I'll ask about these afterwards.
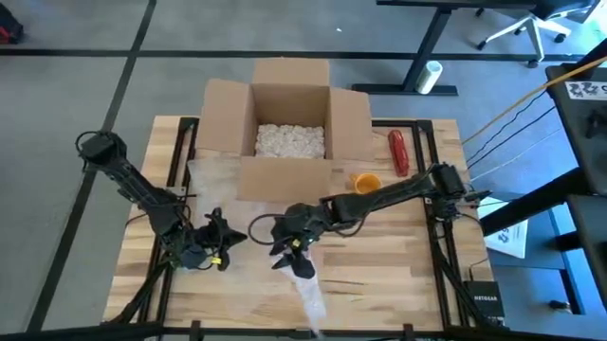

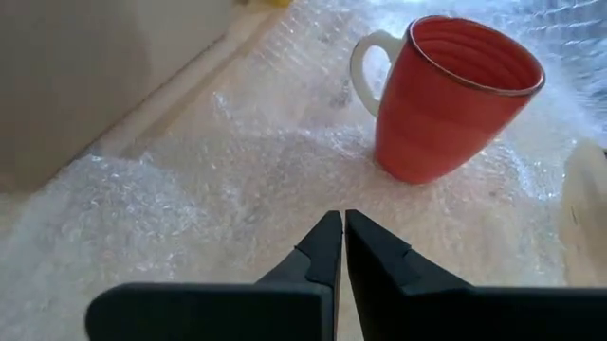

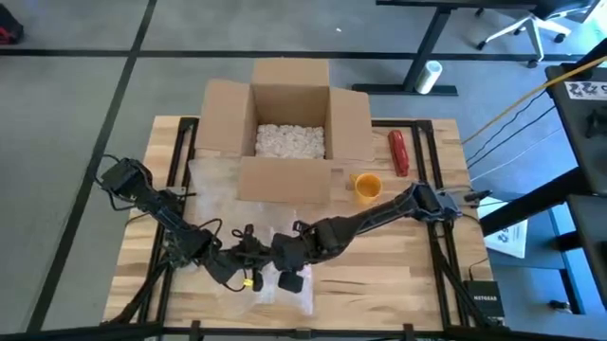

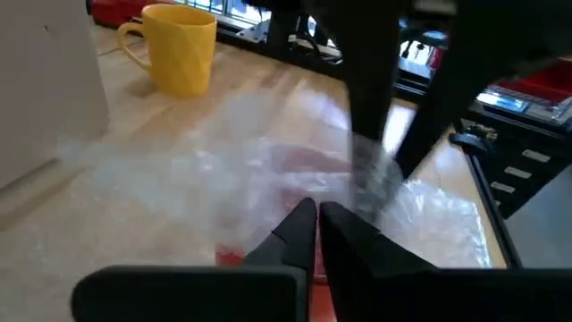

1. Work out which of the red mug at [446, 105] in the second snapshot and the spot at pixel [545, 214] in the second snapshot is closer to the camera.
The red mug at [446, 105] in the second snapshot, by the look of it.
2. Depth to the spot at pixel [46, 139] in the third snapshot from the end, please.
196 mm or so.
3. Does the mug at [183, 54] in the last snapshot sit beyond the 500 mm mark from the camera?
No.
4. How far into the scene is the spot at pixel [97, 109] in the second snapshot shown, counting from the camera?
Estimated at 223 mm.
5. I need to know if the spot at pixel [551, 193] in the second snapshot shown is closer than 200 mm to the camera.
No.
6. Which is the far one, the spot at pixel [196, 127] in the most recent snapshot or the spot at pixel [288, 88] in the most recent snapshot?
That's the spot at pixel [288, 88] in the most recent snapshot.
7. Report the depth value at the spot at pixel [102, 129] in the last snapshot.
Roughly 319 mm.
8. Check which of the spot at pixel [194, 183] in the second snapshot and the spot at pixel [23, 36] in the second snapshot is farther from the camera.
The spot at pixel [194, 183] in the second snapshot is the more distant one.
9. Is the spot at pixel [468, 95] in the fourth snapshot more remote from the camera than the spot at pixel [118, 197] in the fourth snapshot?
No.
